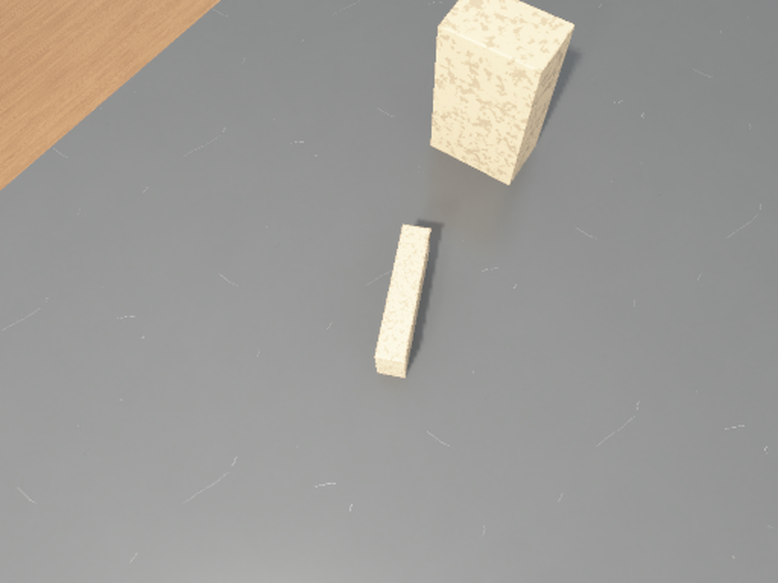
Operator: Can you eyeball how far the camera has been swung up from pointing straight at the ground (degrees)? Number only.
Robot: 23
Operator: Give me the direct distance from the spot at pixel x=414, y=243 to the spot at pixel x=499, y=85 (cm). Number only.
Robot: 9.4
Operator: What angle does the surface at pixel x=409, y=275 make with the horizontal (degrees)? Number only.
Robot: 0
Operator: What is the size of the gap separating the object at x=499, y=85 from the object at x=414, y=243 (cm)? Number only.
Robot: 6.8
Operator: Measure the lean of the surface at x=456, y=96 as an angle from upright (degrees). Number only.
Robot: 0
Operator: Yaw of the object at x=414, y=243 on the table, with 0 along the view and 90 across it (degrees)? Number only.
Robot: 15
